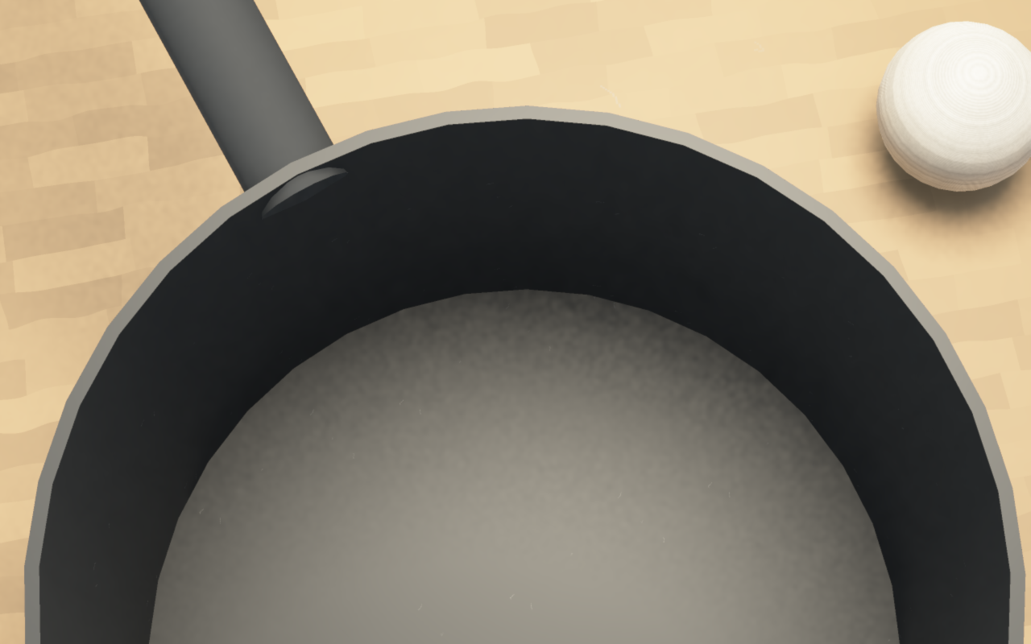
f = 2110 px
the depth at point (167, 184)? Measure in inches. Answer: 22.3 inches
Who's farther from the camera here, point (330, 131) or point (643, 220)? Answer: point (330, 131)
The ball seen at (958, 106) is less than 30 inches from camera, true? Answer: yep
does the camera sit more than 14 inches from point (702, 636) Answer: yep
